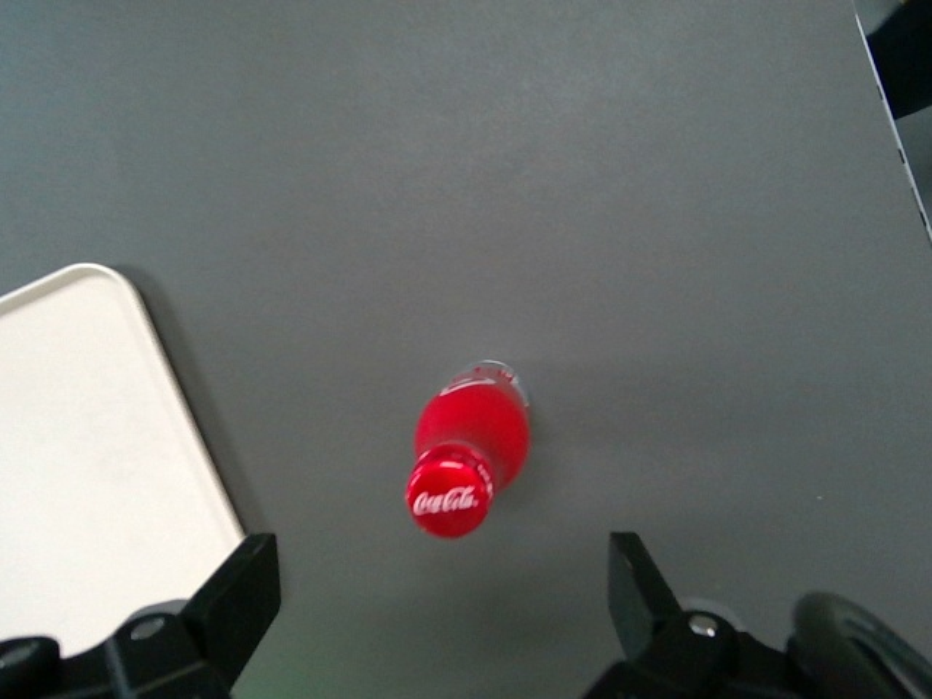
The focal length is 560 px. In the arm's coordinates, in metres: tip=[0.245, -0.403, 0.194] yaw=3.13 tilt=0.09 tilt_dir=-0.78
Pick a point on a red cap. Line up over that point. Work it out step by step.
Red cap: at (452, 488)
Going straight down, the gripper lands at: (447, 513)
Offset right in the picture: about 0.002 m
Offset up in the picture: about 0.008 m
Picture right, in the arm's axes = (cos(yaw), sin(yaw)) = (cos(3.13), sin(3.13)) = (-1.000, 0.012)
Picture up, in the arm's axes = (-sin(yaw), cos(yaw)) = (-0.012, -1.000)
Move = offset right * picture right + offset up * picture up = 0.002 * (-1.000, 0.012) + 0.008 * (-0.012, -1.000) = (-0.002, -0.008) m
Goal = tip + move = (0.245, -0.403) + (-0.002, -0.008) = (0.243, -0.411) m
Distance to move = sqrt((-0.002)^2 + (-0.008)^2) = 0.008 m
Lined up before moving (within 0.02 m)? 0.008 < 0.02, so yes
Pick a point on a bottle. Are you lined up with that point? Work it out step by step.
Bottle: at (474, 428)
Going straight down, the gripper lands at: (447, 513)
Offset right in the picture: about 0.006 m
Offset up in the picture: about 0.018 m
Picture right, in the arm's axes = (cos(yaw), sin(yaw)) = (cos(3.13), sin(3.13)) = (-1.000, 0.012)
Picture up, in the arm's axes = (-sin(yaw), cos(yaw)) = (-0.012, -1.000)
Move = offset right * picture right + offset up * picture up = 0.006 * (-1.000, 0.012) + 0.018 * (-0.012, -1.000) = (-0.006, -0.018) m
Goal = tip + move = (0.245, -0.403) + (-0.006, -0.018) = (0.239, -0.421) m
Distance to move = sqrt((-0.006)^2 + (-0.018)^2) = 0.019 m
Lined up (within 0.02 m)? 0.019 < 0.02, so yes
